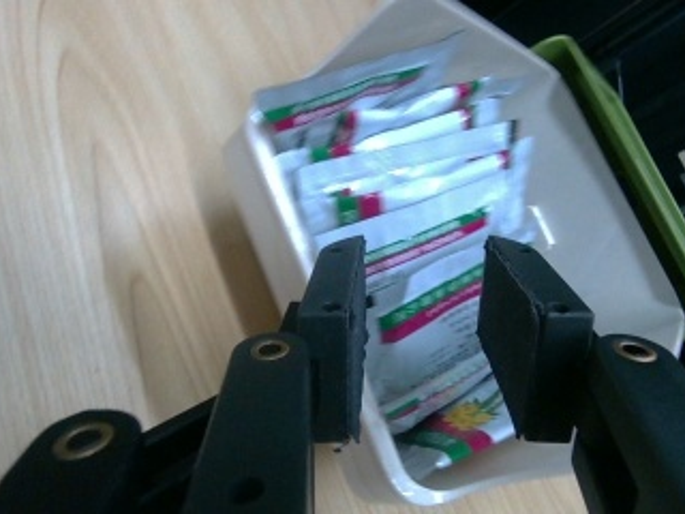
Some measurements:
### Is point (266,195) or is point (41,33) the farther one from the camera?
point (41,33)

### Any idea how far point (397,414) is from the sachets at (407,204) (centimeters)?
6.3

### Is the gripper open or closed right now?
It is open.

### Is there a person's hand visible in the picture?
No, there is no hand in view.

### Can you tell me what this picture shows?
A black two-fingered gripper reaches over a white container of white, green and pink packets on a light wood-grain surface.

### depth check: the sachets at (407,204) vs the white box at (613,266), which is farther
white box

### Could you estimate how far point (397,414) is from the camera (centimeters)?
13.1

